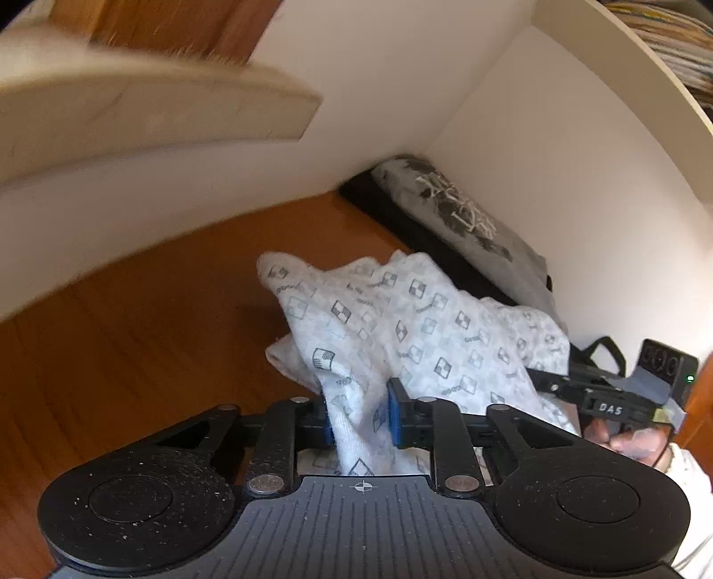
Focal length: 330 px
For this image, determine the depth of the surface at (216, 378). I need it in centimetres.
The depth is 15.2 centimetres.
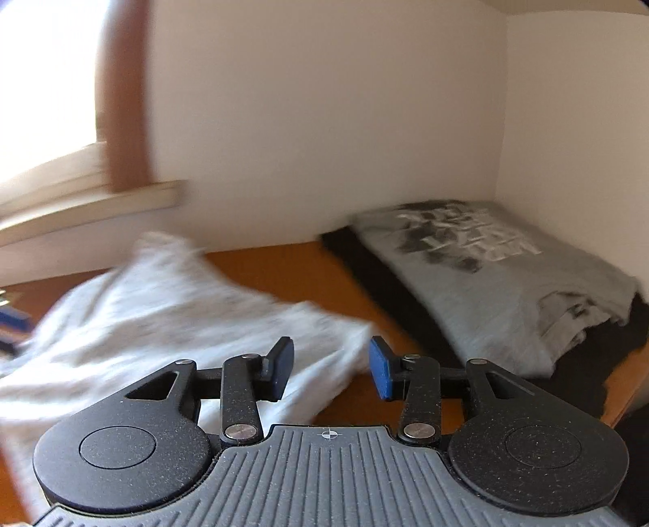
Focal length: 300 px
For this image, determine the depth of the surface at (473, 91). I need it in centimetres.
The depth is 43.7 centimetres.
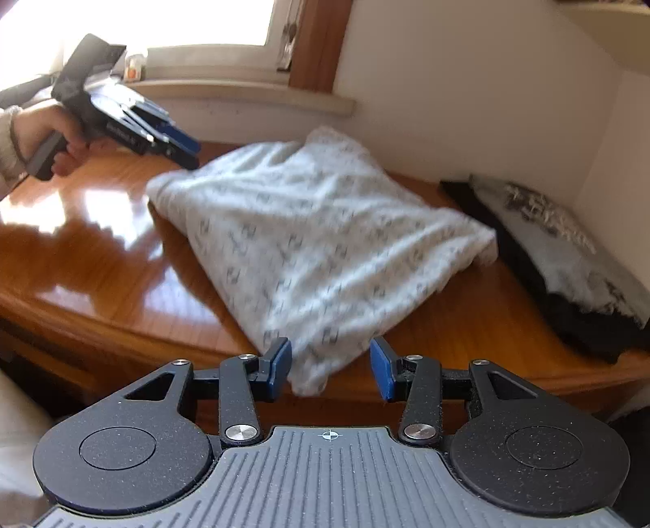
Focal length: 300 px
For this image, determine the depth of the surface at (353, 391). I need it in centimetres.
The depth is 19.1 centimetres.
